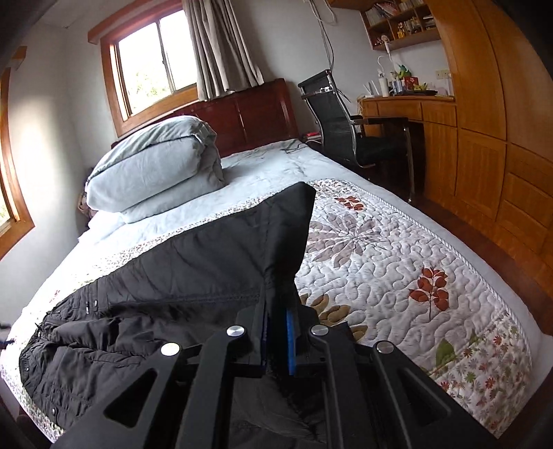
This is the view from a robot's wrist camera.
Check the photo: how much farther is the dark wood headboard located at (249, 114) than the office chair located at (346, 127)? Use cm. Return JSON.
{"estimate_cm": 57.3}

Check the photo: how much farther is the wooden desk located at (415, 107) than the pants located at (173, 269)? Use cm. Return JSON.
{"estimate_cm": 86.1}

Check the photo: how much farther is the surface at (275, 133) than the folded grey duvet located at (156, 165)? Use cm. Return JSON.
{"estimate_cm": 85.5}

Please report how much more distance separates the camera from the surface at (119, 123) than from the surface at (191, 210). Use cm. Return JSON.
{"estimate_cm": 66.2}

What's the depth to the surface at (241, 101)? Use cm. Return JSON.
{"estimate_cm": 157.4}

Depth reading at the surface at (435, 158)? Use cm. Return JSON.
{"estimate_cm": 105.6}

